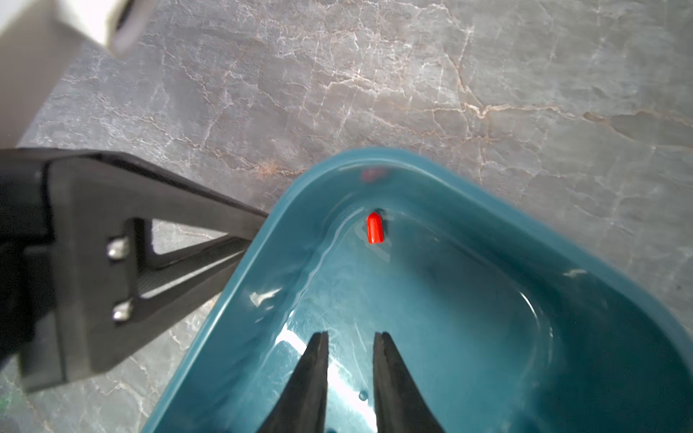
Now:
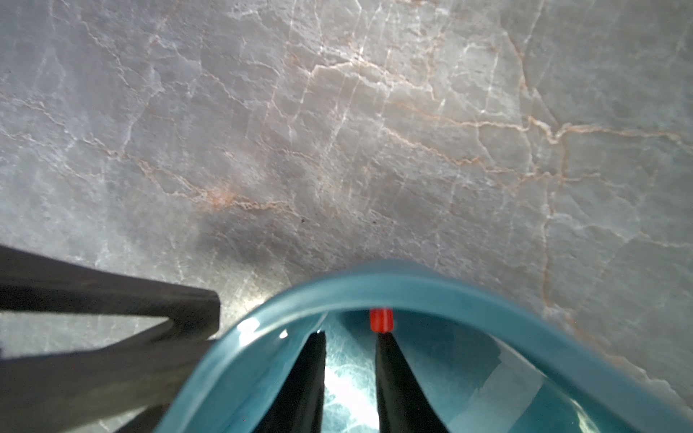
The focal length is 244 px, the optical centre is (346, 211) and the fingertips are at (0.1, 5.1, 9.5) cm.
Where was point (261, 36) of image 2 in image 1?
[296, 67]
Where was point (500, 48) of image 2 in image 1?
[444, 64]
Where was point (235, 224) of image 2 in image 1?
[277, 186]
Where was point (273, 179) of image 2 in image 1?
[303, 154]
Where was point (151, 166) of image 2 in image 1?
[222, 152]
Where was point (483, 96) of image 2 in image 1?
[436, 93]
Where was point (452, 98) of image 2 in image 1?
[416, 95]
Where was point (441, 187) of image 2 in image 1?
[412, 151]
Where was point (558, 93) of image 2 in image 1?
[481, 88]
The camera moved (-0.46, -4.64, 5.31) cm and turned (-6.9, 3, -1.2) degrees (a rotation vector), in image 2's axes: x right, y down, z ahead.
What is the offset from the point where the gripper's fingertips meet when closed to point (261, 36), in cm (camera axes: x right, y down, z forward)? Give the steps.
In image 1: (296, 67)
Lens distortion: small
With the camera's turn undone = (296, 67) rotated by (6.9, -3, 1.2) degrees = (281, 21)
Disparity in x = 281 − 261 = 20 px
Pixels from centre = 281 − 346 = -65 px
Depth = (focal length × move right − pixels from centre × move ahead) ÷ disparity = (244 × (-0.46) − (-65) × 5.31) ÷ 20 = (-112.24 − (-345.15)) ÷ 20 = 232.91 ÷ 20 = 11.6 cm
Right of the camera ≈ -4.1 cm
Down from the camera ≈ -7.8 cm
From the fingertips = (right, down, depth) − fingertips = (-4.1, -7.8, 11.6) − (0.1, 5.1, 9.5) = (-4.2, -12.9, 2.1) cm
Between the fingers? no
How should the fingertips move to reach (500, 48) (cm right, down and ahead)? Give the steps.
In image 1: (444, 64)
Lens distortion: small
With the camera's turn undone = (444, 64) rotated by (6.9, -3, 1.2) degrees = (441, 26)
Disparity in x = 441 − 500 = -59 px
Pixels from centre = 441 − 346 = 95 px
Depth = (focal length × move right − pixels from centre × move ahead) ÷ disparity = (244 × (-0.46) − 95 × 5.31) ÷ (-59) = (-112.24 − 504.45) ÷ (-59) = -616.69 ÷ (-59) = 10.5 cm
Right of the camera ≈ 6.7 cm
Down from the camera ≈ -6.6 cm
From the fingertips = (right, down, depth) − fingertips = (6.7, -6.6, 10.5) − (0.1, 5.1, 9.5) = (6.6, -11.7, 1.0) cm
Between the fingers? no
